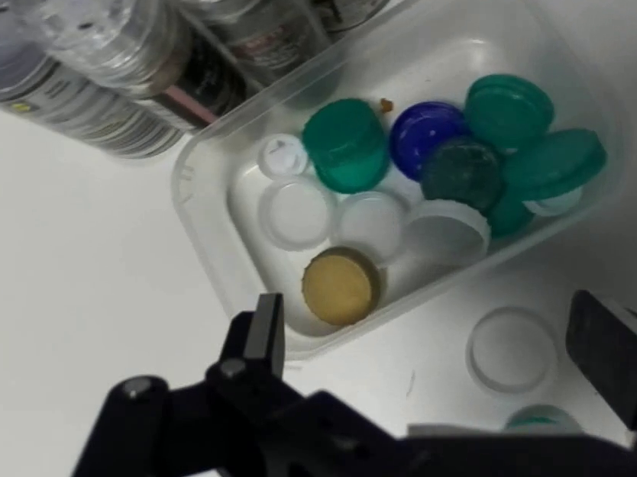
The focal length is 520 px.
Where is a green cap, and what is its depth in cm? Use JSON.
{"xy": [558, 162], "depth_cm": 21.6}
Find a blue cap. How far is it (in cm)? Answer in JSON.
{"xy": [429, 123], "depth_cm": 25.4}
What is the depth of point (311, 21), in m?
0.23
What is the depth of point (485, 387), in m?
0.25
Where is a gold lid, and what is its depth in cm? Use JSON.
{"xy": [341, 279], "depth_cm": 25.3}
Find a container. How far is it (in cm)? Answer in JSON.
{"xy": [501, 39], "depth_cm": 26.3}
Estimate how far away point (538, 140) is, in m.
0.23
